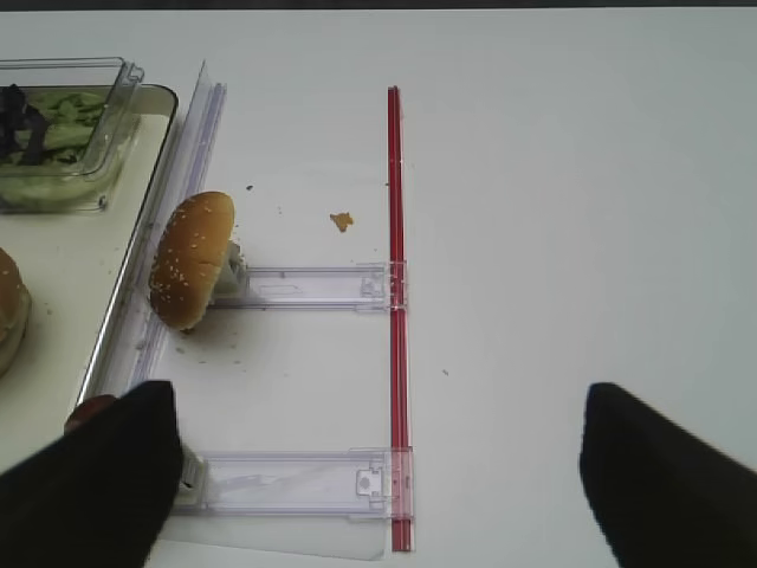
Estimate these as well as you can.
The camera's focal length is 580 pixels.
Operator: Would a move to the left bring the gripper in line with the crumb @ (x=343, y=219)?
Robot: yes
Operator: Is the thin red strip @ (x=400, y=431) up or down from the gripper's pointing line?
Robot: down
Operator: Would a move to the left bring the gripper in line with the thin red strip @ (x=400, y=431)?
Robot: no
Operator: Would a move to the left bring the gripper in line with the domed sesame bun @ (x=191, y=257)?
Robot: yes
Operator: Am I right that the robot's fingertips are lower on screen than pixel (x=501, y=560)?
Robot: no
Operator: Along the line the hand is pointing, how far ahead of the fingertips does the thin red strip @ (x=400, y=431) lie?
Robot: 18.5 centimetres
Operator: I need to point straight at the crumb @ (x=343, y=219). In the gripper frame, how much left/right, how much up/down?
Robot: 2.7 centimetres to the left, 5.6 centimetres down
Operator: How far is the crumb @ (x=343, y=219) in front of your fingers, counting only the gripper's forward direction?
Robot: 32.9 centimetres
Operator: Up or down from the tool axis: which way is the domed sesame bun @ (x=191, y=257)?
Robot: down
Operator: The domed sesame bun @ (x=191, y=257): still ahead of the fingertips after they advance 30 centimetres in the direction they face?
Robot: no
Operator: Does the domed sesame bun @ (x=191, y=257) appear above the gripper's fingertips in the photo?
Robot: yes
